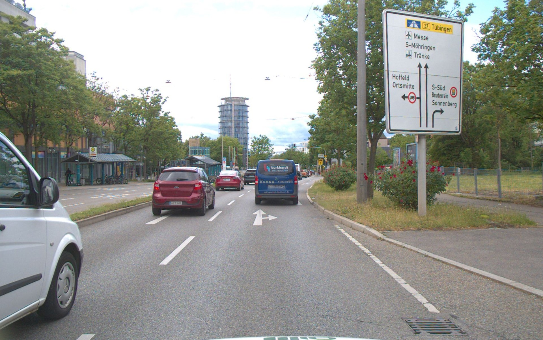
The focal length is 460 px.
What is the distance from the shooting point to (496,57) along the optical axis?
17.0m

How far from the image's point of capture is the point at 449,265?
279 inches

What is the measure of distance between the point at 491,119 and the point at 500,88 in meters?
1.54

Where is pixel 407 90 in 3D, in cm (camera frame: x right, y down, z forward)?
(341, -189, 1177)

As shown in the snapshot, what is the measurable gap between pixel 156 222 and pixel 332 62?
10.3 metres

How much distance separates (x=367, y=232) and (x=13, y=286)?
26.9 feet

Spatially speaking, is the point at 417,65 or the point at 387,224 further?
the point at 417,65

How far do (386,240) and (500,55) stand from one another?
36.1 feet

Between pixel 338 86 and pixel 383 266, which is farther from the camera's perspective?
pixel 338 86

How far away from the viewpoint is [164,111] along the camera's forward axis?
7349 centimetres

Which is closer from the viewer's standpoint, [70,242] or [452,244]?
[70,242]

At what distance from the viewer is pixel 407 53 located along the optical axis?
11.8 meters

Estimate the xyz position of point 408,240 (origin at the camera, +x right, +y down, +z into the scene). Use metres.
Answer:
(2.63, 1.40, 9.08)

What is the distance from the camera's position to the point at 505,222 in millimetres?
10614

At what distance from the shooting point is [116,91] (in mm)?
62413

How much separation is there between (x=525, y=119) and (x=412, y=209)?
17.6 ft

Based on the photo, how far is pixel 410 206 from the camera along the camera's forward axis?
1446 centimetres

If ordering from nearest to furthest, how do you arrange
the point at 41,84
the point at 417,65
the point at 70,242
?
the point at 70,242, the point at 417,65, the point at 41,84

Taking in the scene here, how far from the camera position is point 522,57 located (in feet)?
41.5

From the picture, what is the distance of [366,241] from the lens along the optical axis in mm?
9494

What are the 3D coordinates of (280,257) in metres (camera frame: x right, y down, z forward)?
(0.09, 1.50, 7.99)

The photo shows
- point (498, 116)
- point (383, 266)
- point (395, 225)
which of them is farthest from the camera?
point (498, 116)

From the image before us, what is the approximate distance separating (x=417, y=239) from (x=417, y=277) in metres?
2.86
